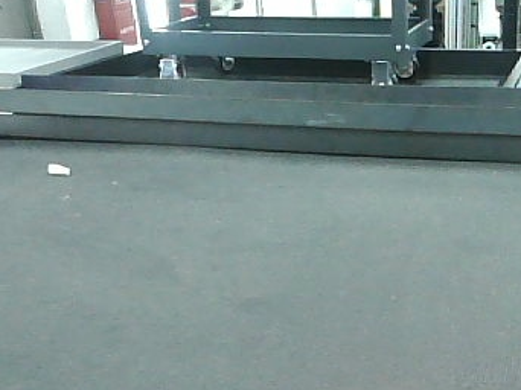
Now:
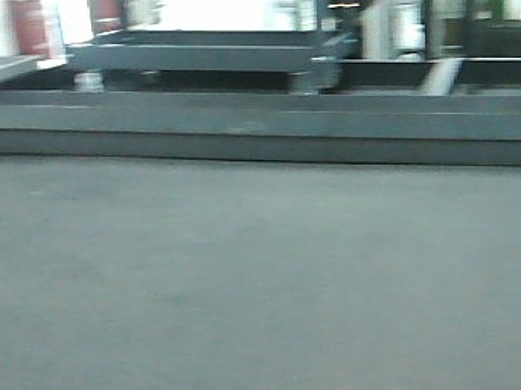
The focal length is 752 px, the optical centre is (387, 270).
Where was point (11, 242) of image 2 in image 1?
[86, 236]
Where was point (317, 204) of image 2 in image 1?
[398, 204]
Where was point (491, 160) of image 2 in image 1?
out of view
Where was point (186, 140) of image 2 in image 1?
[263, 132]
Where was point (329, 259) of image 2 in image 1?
[412, 266]
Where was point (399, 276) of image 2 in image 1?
[489, 288]
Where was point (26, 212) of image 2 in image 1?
[102, 203]
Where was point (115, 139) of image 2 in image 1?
[192, 129]
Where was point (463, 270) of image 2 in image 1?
out of view
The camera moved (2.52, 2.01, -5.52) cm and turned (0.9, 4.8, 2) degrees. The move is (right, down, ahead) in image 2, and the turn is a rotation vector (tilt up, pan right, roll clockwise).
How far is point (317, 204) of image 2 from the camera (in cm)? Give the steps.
In image 1: (398, 204)
Lens distortion: small
Corrected for the turn = (398, 204) rotated by (-0.9, -4.8, -2) degrees = (333, 217)
Shift in x = 333 − 317 = 16 px
Pixels from centre = 333 − 387 = -54 px
Depth = (focal length × move right − pixels from centre × move ahead) / shift = (752 × 2.52 − (-54) × (-5.52)) / 16 = (1895.04 − 298.08) / 16 = 1596.96 / 16 = 99.8 cm
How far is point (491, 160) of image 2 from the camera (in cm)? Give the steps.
In image 1: out of view, so can't triangulate
Estimated depth ≈ 109.0 cm
